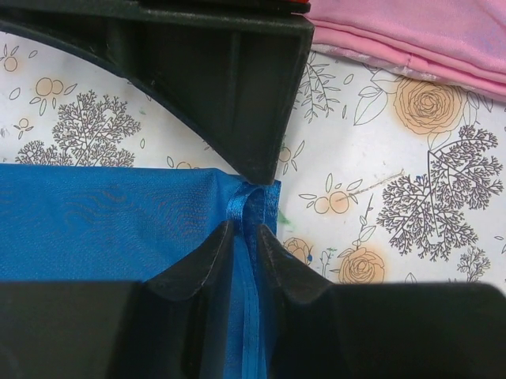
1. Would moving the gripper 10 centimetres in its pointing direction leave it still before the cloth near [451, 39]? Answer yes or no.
no
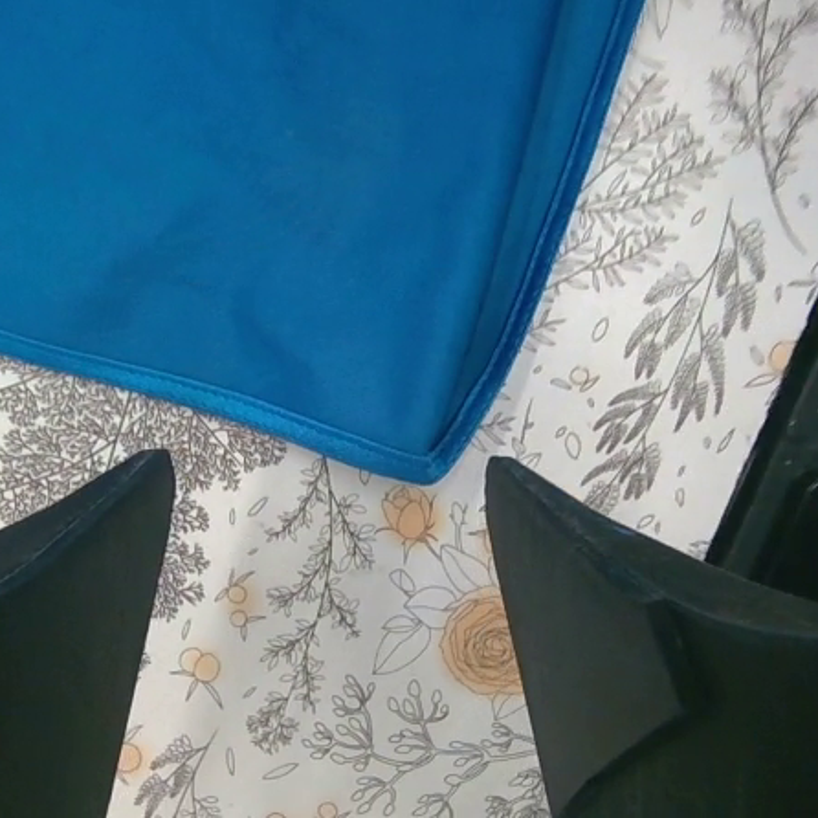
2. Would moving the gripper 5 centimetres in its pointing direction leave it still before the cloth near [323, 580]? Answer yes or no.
no
